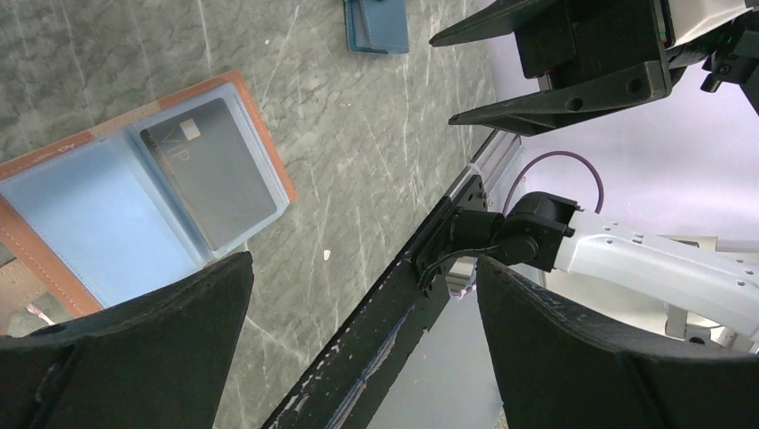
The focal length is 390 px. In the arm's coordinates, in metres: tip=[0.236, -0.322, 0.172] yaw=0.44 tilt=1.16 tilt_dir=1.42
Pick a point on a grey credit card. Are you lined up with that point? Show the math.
Grey credit card: pixel (196, 143)
Where the gripper would land if lowered vertically: (183, 239)
Error right in the picture ≈ 0.004 m
Error up in the picture ≈ 0.059 m
Picture right, in the arm's axes = (cos(yaw), sin(yaw)) = (cos(0.44), sin(0.44)) = (0.905, 0.426)
Picture up, in the arm's axes = (-sin(yaw), cos(yaw)) = (-0.426, 0.905)
Move = error right · picture right + error up · picture up = 0.004 · (0.905, 0.426) + 0.059 · (-0.426, 0.905) = (-0.022, 0.055) m
Goal = tip + move = (0.236, -0.322) + (-0.022, 0.055) = (0.214, -0.267) m
Distance to move = √((-0.022)² + 0.055²) = 0.059 m
Lined up (within 0.02 m)? 0.059 ≥ 0.02, so no
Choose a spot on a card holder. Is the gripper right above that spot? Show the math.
Card holder: pixel (375, 17)
Where the gripper would land if lowered vertically: (183, 239)
Error right in the picture ≈ 0.157 m
Error up in the picture ≈ 0.190 m
Picture right, in the arm's axes = (cos(yaw), sin(yaw)) = (cos(0.44), sin(0.44)) = (0.905, 0.426)
Picture up, in the arm's axes = (-sin(yaw), cos(yaw)) = (-0.426, 0.905)
Move = error right · picture right + error up · picture up = 0.157 · (0.905, 0.426) + 0.190 · (-0.426, 0.905) = (0.061, 0.239) m
Goal = tip + move = (0.236, -0.322) + (0.061, 0.239) = (0.297, -0.083) m
Distance to move = √(0.061² + 0.239²) = 0.247 m
Lined up (within 0.02 m)? 0.247 ≥ 0.02, so no
